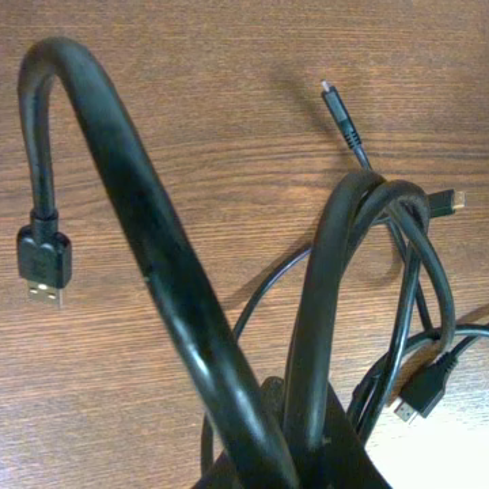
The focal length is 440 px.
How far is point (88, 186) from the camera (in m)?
0.259
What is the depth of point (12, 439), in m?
0.243
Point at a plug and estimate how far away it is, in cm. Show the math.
Location: (423, 391)
Edge pixels: (402, 417), (451, 356)
Apparent size = √((451 - 402)² + (417 - 356)²) = 78 px
Physical size ≈ 5.1 cm
Distance from the camera = focal length · physical size / apparent size = 440 · 5.1 / 78 = 28.8 cm
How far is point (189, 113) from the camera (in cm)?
27.3
